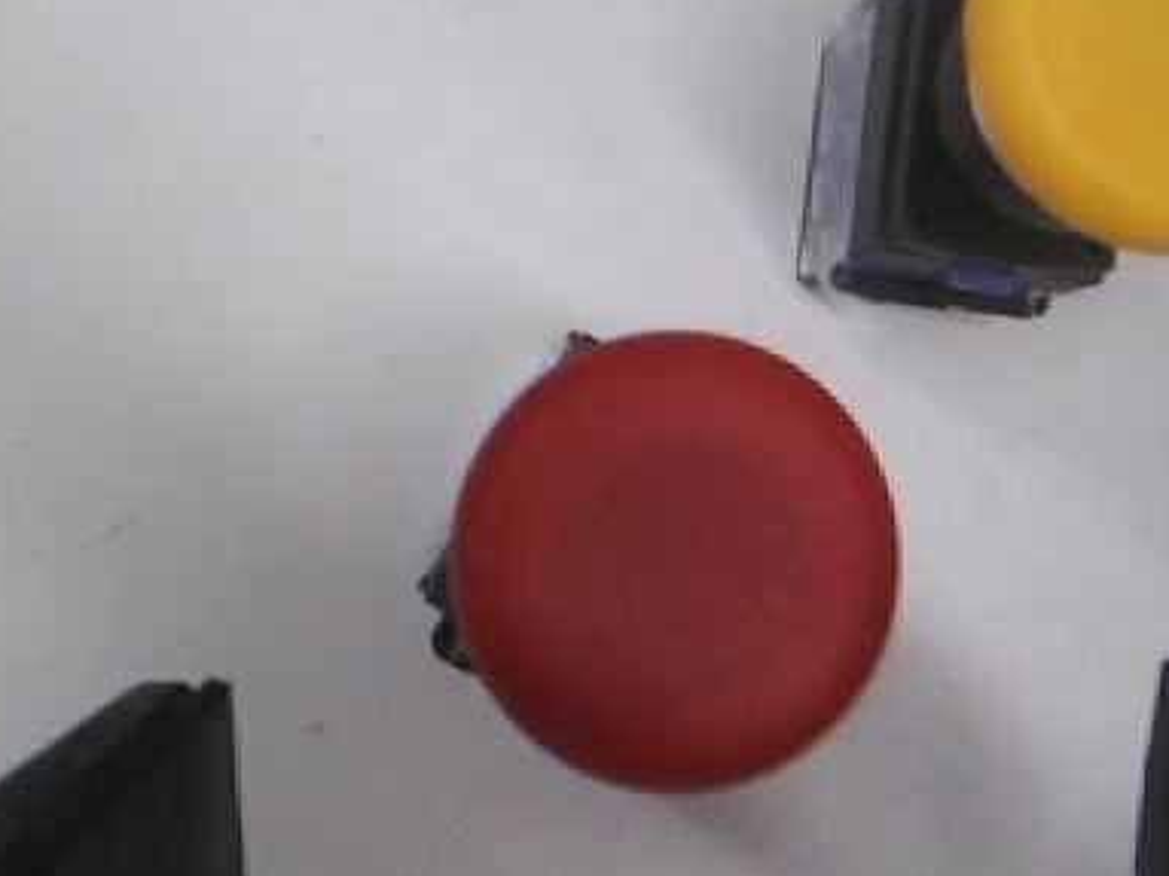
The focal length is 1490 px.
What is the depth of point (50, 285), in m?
0.186
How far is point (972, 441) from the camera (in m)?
0.209
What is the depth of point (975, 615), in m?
0.208
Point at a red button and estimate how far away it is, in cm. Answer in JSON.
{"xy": [673, 532], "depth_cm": 12.5}
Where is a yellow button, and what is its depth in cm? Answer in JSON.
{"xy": [1167, 25], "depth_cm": 13.4}
